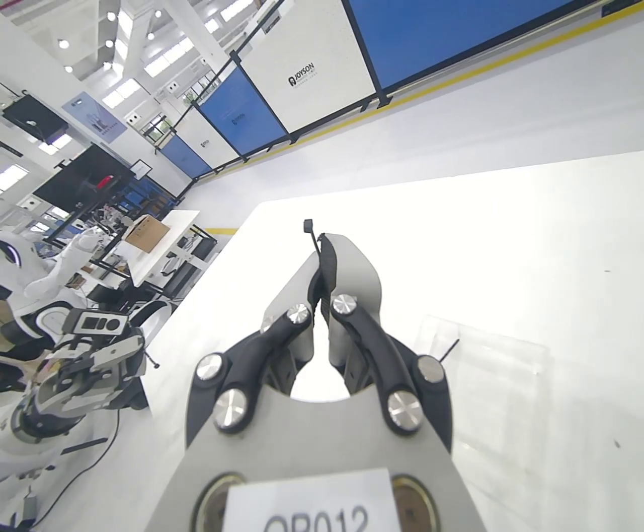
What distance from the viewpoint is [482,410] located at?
0.201m

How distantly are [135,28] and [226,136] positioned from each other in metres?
2.413

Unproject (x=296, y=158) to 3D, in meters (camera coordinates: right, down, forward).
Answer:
(-0.477, -1.018, 2.516)

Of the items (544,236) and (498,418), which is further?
(544,236)

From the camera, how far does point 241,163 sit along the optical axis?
3.575m

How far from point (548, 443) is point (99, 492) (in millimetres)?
2365

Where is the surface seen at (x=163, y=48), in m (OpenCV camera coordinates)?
(-3.148, -3.620, 4.027)

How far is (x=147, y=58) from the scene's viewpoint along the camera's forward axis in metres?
3.970

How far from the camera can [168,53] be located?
4.093 m

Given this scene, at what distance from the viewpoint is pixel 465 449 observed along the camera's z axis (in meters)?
0.192

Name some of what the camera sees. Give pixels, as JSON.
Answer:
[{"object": "zip tie", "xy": [309, 228]}]

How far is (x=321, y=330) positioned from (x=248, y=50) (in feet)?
9.001

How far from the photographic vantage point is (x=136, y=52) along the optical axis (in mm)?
3820

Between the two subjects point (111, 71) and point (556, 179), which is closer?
point (556, 179)

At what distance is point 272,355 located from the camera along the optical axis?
2.85 inches

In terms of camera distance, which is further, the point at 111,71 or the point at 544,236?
the point at 111,71

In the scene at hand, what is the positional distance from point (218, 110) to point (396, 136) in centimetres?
247.5

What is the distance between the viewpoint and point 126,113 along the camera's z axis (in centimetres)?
400.7
